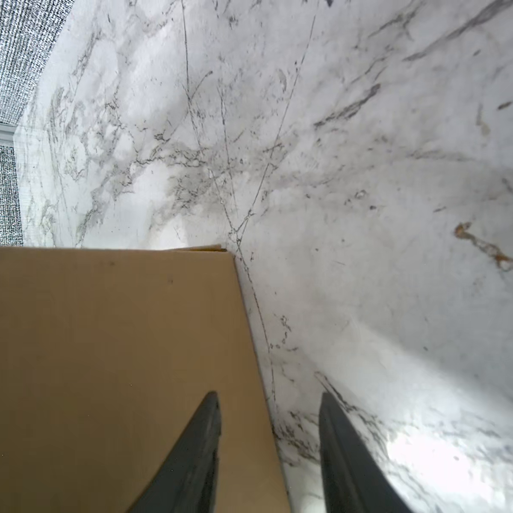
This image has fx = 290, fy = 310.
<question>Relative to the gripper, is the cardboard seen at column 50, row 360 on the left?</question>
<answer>yep</answer>
